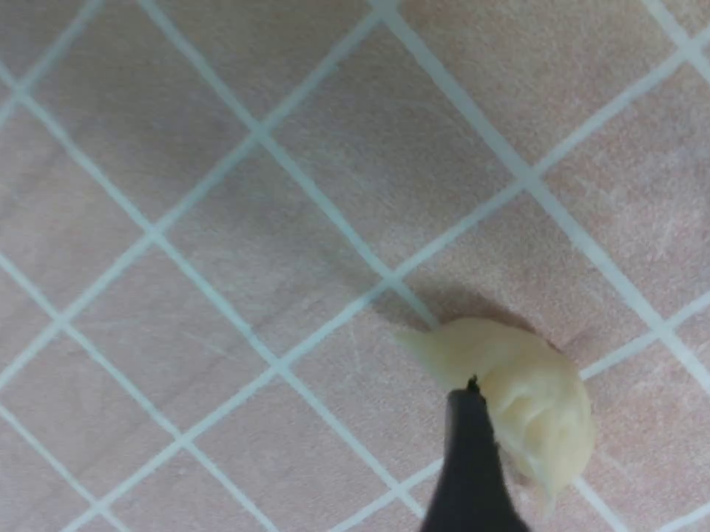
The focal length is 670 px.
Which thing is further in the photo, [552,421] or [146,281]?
[146,281]

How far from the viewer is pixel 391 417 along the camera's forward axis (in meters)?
0.177

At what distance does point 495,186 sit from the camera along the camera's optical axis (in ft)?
0.506

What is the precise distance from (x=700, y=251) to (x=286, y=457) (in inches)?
4.61

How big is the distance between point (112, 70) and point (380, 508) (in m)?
0.135

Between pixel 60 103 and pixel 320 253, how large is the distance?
75 mm

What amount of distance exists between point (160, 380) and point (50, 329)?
0.034 meters

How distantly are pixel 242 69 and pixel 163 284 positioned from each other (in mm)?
60

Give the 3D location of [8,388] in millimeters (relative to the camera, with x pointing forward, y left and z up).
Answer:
(198, 103, -36)

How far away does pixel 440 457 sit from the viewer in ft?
0.585

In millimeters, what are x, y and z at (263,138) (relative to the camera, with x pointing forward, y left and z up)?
(161, 22, 31)

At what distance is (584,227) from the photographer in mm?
154

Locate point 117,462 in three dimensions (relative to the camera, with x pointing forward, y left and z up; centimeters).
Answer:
(19.9, 7.1, -5.9)

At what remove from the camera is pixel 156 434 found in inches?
7.61

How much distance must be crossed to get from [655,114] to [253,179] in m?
0.091

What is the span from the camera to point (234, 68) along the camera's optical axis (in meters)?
0.157

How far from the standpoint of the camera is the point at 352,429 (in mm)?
180

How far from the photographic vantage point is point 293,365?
17.8cm

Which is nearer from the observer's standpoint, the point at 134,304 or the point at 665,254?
the point at 665,254

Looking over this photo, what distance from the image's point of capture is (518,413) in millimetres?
156
